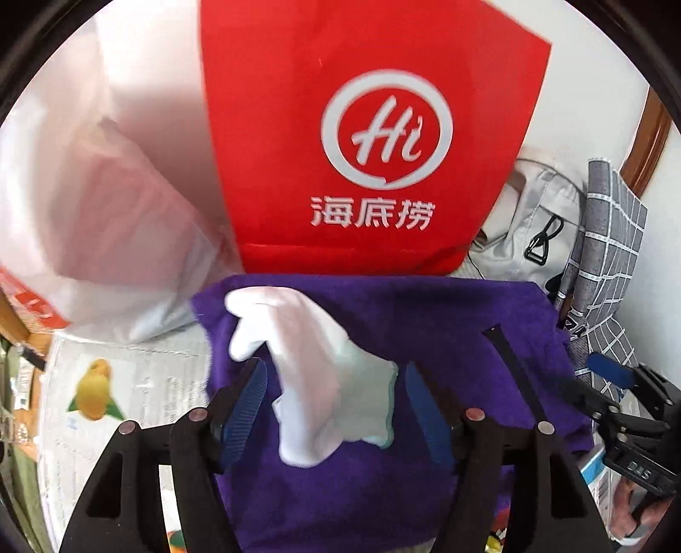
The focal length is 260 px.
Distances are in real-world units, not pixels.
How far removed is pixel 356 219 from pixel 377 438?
0.17 meters

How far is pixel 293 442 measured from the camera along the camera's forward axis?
12.0 centimetres

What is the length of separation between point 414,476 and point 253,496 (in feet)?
0.39

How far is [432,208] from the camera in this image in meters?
0.19

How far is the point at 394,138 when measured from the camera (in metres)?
0.14

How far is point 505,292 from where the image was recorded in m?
0.25

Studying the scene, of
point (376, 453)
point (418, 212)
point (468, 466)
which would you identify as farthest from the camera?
point (418, 212)

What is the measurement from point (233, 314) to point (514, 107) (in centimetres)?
26.0

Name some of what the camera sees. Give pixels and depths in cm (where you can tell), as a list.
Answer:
- red bag (366, 141): 14.1 cm
- white glove (307, 362): 14.4 cm
- printed sheet (128, 391): 16.9 cm
- translucent plastic bag (107, 204)
- purple towel (447, 340): 23.2 cm

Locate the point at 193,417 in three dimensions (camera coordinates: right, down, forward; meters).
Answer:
(-0.046, 0.039, 0.068)

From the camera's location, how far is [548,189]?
18.9cm

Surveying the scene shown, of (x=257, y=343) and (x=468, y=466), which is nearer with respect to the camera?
(x=468, y=466)

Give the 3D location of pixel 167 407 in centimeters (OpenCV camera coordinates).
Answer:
(-14.1, 9.4, 17.1)

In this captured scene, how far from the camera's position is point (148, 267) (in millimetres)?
149

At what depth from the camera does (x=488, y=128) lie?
130 mm

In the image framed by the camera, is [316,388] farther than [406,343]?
No

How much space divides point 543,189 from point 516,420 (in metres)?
0.23

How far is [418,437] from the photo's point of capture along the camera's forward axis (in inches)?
7.08
